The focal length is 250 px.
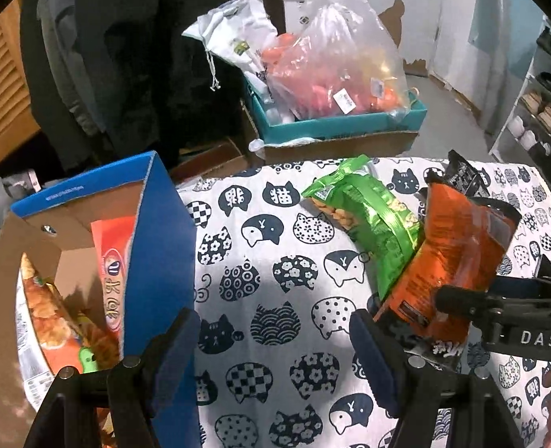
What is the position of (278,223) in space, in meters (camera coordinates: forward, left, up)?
(0.237, -0.003, 0.000)

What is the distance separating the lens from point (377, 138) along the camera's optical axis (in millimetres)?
434

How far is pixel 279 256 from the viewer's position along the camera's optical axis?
218mm

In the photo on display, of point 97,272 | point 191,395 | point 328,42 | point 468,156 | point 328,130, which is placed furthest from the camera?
point 468,156

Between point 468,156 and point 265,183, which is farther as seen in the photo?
point 468,156

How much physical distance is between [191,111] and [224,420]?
0.553 meters

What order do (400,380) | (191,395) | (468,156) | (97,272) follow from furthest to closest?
(468,156)
(97,272)
(191,395)
(400,380)

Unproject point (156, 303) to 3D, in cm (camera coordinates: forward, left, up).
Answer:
(13.5, 7.4, -4.8)

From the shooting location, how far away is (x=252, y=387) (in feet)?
0.515

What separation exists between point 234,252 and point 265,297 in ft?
0.170

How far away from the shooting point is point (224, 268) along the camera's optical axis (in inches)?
8.69

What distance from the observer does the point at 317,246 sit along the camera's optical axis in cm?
23.1

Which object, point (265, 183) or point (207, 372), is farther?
point (265, 183)

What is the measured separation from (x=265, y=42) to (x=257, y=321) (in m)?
0.529

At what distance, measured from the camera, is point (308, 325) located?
18.8 centimetres

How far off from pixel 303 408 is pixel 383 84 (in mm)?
485

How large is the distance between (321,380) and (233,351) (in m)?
0.074

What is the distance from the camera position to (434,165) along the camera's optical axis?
275 mm

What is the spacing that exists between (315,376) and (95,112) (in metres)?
0.539

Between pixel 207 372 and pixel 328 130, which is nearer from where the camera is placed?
pixel 207 372

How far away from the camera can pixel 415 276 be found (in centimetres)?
16.5

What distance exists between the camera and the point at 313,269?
0.218 m

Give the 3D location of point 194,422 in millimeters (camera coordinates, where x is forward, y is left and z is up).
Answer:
(142, 65, -157)
